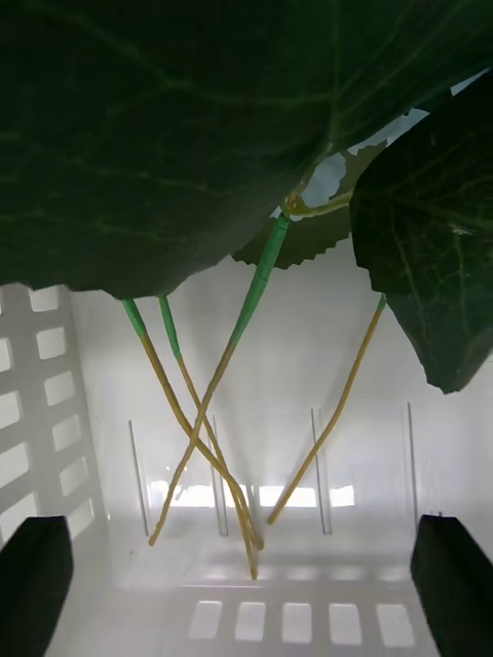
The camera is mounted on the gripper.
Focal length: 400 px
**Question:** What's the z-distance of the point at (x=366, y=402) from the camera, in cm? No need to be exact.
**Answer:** 22 cm

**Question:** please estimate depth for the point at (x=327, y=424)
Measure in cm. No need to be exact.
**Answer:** 22 cm

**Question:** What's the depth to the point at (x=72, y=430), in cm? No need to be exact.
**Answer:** 23 cm

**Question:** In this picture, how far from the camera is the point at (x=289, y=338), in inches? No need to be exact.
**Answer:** 9 in

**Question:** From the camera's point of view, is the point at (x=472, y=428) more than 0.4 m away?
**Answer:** no

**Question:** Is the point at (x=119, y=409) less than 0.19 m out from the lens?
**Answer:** no

